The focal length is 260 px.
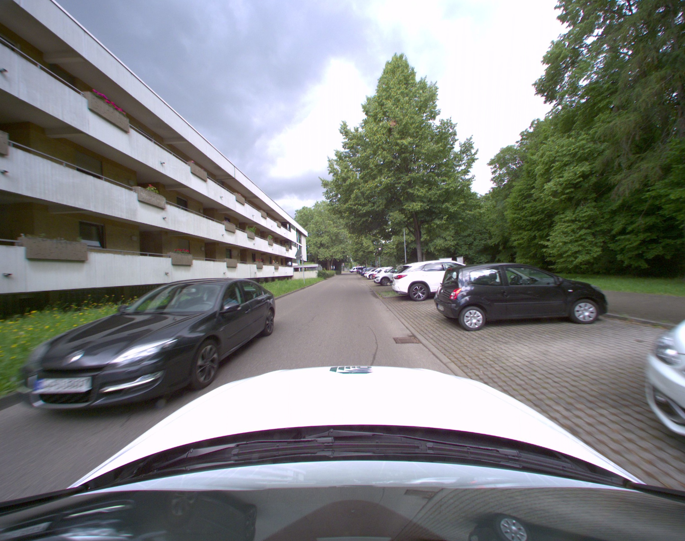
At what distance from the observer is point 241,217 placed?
23797mm

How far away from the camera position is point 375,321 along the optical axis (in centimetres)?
763

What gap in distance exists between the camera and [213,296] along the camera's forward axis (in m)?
5.88

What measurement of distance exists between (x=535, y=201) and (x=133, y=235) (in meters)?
29.6

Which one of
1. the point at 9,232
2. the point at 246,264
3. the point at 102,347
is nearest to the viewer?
the point at 102,347

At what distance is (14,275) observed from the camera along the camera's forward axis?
694 cm

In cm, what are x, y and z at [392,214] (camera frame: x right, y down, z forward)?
(213, -251, 1196)

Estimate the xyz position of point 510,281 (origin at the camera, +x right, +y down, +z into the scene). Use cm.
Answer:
(441, 33, 692)

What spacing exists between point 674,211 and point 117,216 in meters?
21.6

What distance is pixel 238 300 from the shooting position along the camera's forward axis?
205 inches

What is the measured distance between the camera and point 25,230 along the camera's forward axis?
28.6 ft

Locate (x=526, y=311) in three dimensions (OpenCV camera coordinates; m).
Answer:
(4.00, 0.94, 5.71)

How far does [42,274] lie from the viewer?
764 centimetres

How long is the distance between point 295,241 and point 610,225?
1459 inches

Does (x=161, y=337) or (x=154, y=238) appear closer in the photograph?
(x=161, y=337)

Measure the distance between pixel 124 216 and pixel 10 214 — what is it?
9.73 ft

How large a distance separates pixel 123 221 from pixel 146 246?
307 centimetres

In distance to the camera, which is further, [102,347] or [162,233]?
[162,233]

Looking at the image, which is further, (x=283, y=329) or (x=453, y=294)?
(x=283, y=329)

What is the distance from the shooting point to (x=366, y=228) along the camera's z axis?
596 inches

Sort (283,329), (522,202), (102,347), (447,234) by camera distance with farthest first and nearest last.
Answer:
(447,234) > (522,202) > (283,329) > (102,347)

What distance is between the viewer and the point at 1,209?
8.74 metres

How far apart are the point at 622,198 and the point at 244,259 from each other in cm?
2772
